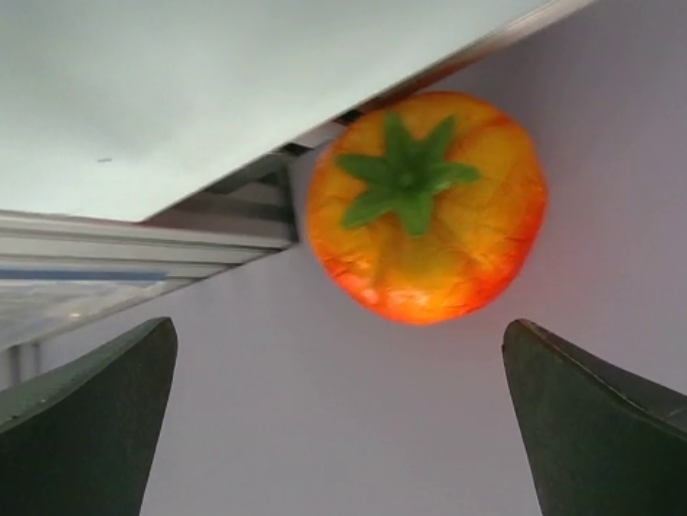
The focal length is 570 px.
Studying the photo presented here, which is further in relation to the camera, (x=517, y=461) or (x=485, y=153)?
(x=517, y=461)

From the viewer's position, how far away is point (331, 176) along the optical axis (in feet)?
0.572

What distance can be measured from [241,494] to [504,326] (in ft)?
0.577

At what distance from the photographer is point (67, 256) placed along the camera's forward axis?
0.228 meters

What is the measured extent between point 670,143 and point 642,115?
0.012 meters

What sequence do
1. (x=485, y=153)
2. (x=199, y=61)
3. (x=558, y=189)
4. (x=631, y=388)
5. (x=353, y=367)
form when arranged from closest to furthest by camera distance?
(x=631, y=388) < (x=199, y=61) < (x=485, y=153) < (x=558, y=189) < (x=353, y=367)

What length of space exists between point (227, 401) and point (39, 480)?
22.8 cm

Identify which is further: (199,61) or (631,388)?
(199,61)

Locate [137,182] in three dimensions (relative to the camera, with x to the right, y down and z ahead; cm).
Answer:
(-6.5, -2.4, 17.7)

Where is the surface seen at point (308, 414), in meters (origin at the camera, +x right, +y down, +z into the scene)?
(-0.017, 0.074, 0.269)

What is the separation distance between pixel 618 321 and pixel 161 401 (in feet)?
0.460

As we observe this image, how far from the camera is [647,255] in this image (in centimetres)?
17.7

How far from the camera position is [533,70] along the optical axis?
196mm

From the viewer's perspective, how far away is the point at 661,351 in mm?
174

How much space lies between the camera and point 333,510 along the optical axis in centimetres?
26.0

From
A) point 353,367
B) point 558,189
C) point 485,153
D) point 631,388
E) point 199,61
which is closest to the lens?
point 631,388

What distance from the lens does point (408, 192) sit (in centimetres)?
16.1

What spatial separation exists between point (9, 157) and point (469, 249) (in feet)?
0.407

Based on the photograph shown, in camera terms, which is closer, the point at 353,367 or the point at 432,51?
the point at 432,51

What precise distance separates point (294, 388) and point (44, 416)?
0.196 meters

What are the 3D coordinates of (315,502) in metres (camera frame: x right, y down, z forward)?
(-0.013, 0.115, 0.267)

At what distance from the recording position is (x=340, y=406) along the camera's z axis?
0.842ft

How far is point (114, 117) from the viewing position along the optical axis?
136mm
